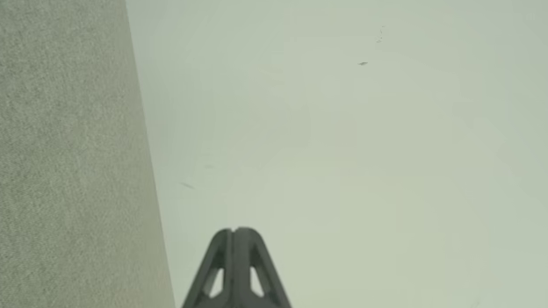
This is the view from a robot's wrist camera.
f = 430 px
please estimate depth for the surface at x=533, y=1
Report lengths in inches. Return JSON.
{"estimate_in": 17.0}

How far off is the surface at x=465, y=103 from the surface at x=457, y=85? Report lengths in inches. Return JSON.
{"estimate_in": 0.8}

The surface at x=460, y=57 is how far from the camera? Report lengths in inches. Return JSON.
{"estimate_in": 17.4}

